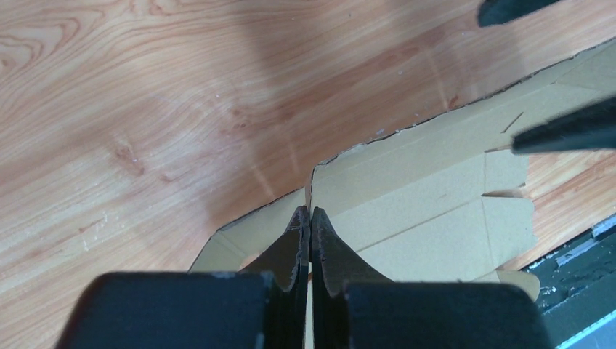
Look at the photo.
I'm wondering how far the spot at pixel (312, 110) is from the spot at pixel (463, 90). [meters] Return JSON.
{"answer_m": 0.144}
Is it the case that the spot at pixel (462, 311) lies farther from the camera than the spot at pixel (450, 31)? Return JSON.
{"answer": false}
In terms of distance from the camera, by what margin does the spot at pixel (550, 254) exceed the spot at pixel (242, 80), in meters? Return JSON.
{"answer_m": 0.098}
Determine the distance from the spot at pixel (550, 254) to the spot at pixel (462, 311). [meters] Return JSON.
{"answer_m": 0.410}
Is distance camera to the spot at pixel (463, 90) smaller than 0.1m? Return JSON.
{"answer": false}
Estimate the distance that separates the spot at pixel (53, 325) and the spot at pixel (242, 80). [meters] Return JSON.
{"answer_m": 0.253}
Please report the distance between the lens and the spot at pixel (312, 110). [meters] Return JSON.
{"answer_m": 0.266}
